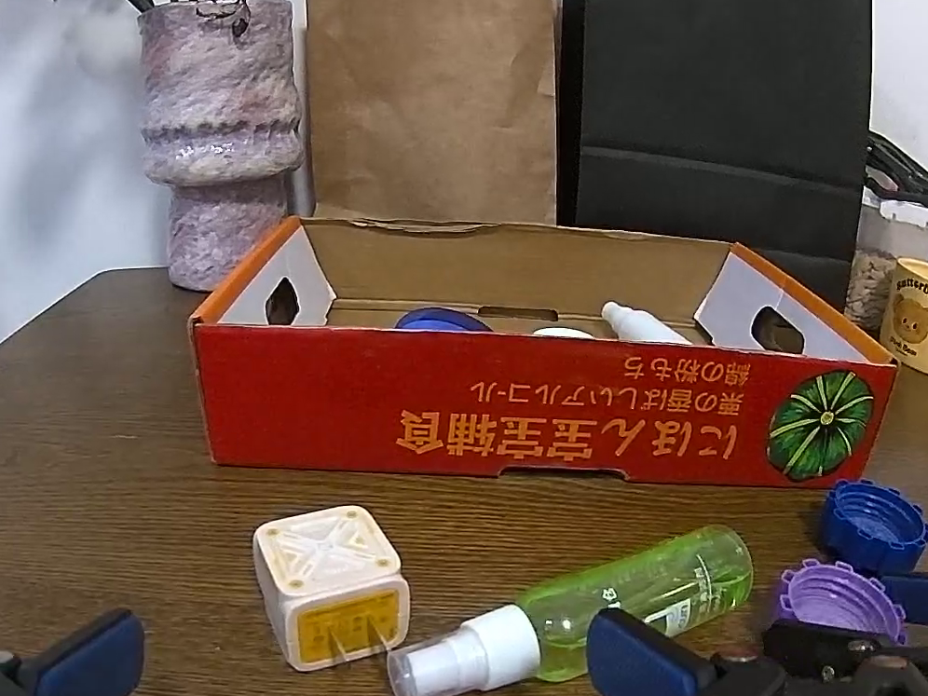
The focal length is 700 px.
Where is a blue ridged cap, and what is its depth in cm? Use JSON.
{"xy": [875, 529], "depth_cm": 24.5}
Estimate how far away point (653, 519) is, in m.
0.278
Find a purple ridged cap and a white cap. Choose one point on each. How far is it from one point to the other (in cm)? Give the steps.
Purple ridged cap: pixel (834, 596), depth ≈ 20.5 cm
White cap: pixel (492, 651), depth ≈ 18.7 cm
Offset in the image plane ≈ 13.3 cm
Depth offset = 20.5 - 18.7 = 1.8 cm
Straight-line distance = sqrt(offset in the image plane^2 + depth offset^2) = sqrt(13.3^2 + 1.8^2) = 13.4 cm
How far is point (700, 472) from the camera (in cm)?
29.5
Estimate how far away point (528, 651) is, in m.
0.188
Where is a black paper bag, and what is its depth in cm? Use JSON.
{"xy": [725, 79], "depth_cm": 42.6}
